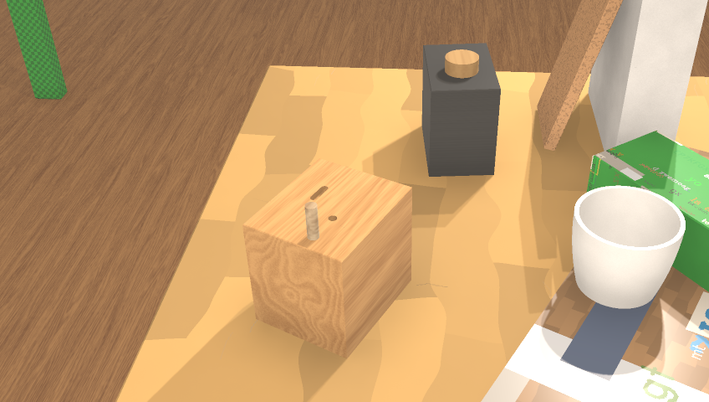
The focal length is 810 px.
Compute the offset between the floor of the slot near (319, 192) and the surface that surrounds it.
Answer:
About 4mm.
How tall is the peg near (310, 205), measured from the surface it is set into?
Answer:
About 22mm.
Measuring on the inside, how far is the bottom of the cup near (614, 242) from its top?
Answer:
About 51mm.
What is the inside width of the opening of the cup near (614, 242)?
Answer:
About 60mm.
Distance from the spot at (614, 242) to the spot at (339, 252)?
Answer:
About 208mm.
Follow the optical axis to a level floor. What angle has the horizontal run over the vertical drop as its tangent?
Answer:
About 54 deg.
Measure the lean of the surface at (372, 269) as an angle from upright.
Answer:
About 0 deg.
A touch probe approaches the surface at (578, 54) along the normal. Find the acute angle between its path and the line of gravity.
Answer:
About 75 deg.
